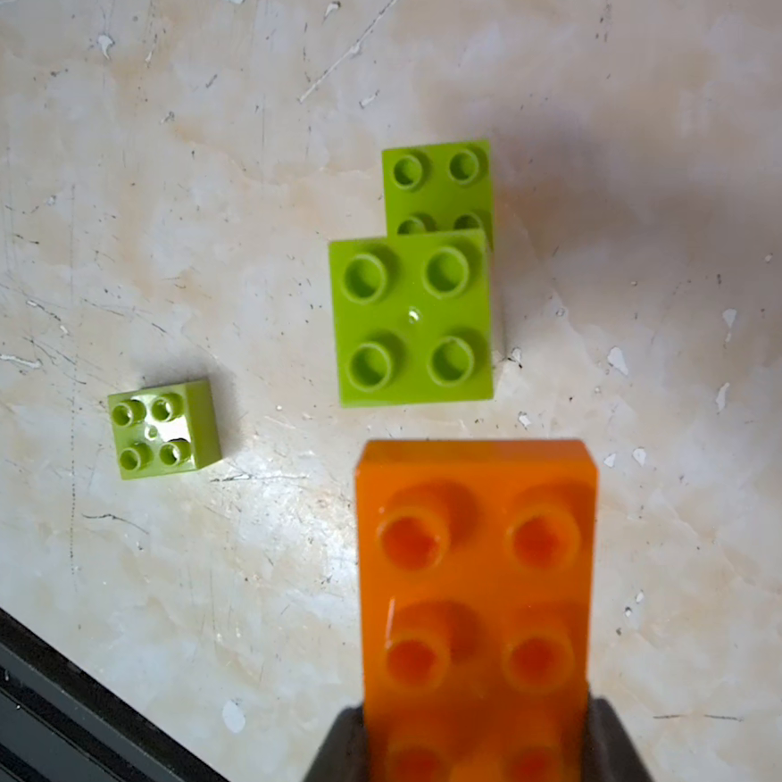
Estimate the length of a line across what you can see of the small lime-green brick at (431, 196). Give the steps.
Physical size ≈ 3.1 cm
Opposite edges: (385, 199), (492, 194)
Size in the image = √((492 - 385)² + (199 - 194)²) = 107 px
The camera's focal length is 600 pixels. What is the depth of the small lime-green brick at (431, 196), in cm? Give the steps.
Distance from the camera = focal length × physical size / size in the image = 600 × 3.1 / 107 = 17.4 cm
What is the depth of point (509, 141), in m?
0.23
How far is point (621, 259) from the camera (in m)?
0.23
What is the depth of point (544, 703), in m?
0.08
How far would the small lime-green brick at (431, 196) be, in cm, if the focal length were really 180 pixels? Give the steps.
Distance from the camera = focal length × physical size / size in the image = 180 × 3.1 / 107 = 5.2 cm
